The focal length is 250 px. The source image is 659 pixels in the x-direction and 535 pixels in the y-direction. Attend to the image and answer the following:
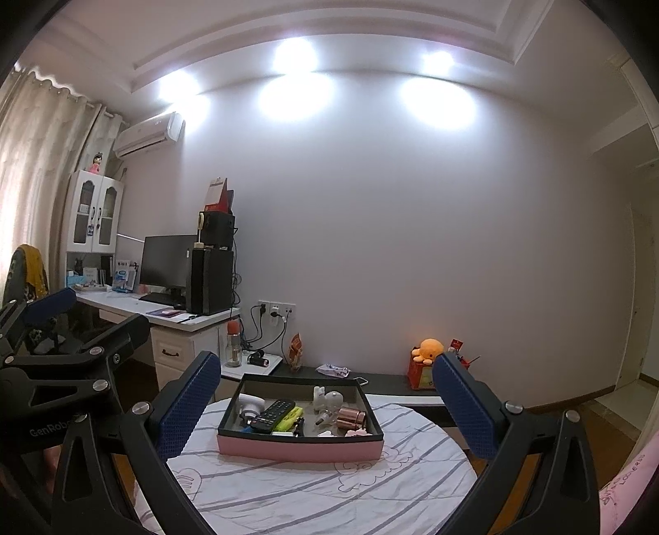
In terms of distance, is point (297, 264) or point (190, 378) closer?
point (190, 378)

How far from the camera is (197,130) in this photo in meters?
1.59

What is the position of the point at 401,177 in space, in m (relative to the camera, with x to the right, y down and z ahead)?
(0.466, -0.631, 1.402)

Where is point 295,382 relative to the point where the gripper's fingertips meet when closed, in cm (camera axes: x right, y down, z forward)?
(-7.1, 20.7, 45.3)

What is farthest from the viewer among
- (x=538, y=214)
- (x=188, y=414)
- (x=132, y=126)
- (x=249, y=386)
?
(x=132, y=126)

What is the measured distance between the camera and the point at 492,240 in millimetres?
1340

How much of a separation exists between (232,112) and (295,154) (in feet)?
2.35

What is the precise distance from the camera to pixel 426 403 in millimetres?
1079

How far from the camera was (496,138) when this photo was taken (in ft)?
4.22

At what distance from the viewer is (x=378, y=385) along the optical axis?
1.30m

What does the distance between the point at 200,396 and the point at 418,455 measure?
437 mm

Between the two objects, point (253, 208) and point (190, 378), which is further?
point (253, 208)

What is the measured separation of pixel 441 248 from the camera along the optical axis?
4.564 feet

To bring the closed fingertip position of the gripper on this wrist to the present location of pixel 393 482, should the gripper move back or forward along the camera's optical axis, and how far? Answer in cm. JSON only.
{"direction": "forward", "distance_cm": 16.5}

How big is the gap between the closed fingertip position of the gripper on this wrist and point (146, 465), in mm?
101

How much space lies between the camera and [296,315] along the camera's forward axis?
59.96 inches

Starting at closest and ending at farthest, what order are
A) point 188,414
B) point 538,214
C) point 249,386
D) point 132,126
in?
point 188,414 < point 249,386 < point 538,214 < point 132,126

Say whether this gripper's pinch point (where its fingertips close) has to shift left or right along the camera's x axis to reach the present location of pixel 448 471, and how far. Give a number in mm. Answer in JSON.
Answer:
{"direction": "right", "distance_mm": 206}

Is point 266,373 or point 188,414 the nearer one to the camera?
point 188,414

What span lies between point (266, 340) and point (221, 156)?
4.348 feet

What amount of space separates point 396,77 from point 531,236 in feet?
4.90

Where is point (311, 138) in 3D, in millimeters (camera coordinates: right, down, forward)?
(-82, -934, 1466)

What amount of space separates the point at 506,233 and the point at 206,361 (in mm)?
1773

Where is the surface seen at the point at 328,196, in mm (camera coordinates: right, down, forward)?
(21, -513, 1467)

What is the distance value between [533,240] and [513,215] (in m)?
0.24

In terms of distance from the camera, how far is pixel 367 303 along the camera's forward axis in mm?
1465

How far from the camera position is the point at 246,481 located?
0.28 metres
